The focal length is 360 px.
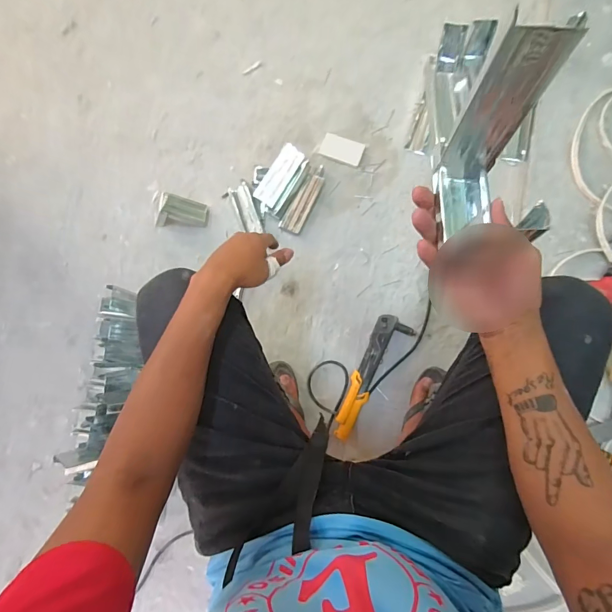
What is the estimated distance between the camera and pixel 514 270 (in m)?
0.319

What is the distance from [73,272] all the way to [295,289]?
0.547 meters

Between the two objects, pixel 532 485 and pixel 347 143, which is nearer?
pixel 532 485

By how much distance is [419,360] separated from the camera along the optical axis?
0.755 meters

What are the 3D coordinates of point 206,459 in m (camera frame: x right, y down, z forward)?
(-0.124, 0.196, 0.456)

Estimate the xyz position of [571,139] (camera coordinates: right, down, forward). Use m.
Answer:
(0.541, -0.334, 0.735)

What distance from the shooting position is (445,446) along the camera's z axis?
0.416m

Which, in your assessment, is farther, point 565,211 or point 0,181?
point 0,181

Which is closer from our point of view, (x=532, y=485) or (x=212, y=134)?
(x=532, y=485)

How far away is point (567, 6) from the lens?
75.4 cm

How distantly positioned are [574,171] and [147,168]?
0.925 metres

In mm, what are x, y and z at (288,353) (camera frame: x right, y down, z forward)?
(-37, 109, 803)

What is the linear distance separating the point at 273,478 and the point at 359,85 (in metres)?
0.824

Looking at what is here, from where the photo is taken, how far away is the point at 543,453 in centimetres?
33.0

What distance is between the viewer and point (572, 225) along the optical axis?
2.322ft

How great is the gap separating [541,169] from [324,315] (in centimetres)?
52.9

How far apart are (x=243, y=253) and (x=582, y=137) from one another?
74.4 centimetres

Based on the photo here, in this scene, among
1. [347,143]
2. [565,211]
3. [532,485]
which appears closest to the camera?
[532,485]

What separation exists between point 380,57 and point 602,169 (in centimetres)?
51.5

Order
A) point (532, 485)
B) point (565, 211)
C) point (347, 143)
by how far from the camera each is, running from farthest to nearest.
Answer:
1. point (347, 143)
2. point (565, 211)
3. point (532, 485)

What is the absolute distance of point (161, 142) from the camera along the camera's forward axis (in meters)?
0.882

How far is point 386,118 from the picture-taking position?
33.17 inches

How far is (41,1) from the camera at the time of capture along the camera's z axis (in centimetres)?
101.0
